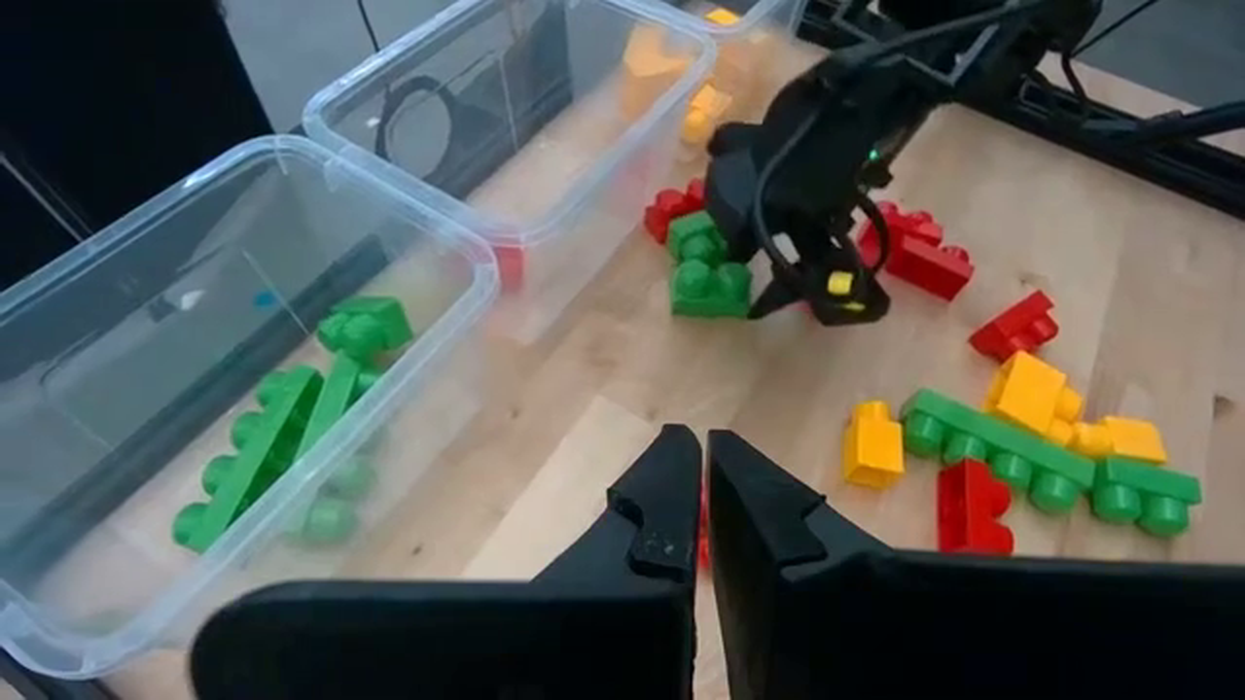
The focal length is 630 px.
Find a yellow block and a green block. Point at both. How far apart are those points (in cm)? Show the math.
Yellow block: at (876, 434), depth ≈ 42.9 cm
Green block: at (954, 434), depth ≈ 44.0 cm
Gap across the image ≈ 6.0 cm
Depth gap = 44.0 - 42.9 = 1.1 cm
Straight-line distance = sqrt(gap across the image^2 + depth gap^2) = sqrt(6.0^2 + 1.1^2) = 6.1 cm
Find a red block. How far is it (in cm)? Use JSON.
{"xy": [975, 496], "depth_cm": 41.1}
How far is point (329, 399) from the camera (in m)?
0.41
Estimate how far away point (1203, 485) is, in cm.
45.9
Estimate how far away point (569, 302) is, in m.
0.51
